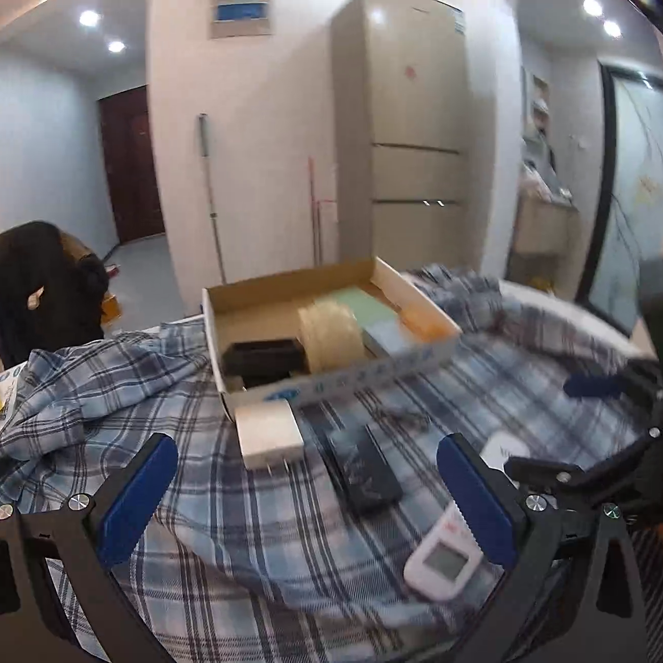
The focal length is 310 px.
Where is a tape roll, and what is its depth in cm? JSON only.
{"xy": [331, 332], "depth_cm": 25.1}
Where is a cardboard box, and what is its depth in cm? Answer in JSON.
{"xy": [257, 403], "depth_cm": 24.6}
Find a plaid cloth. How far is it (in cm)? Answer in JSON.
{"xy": [217, 510], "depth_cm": 18.9}
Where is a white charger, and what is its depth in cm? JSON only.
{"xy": [268, 434], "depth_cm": 22.2}
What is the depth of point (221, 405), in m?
0.275
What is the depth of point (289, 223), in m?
1.596
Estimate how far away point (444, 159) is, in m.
1.112
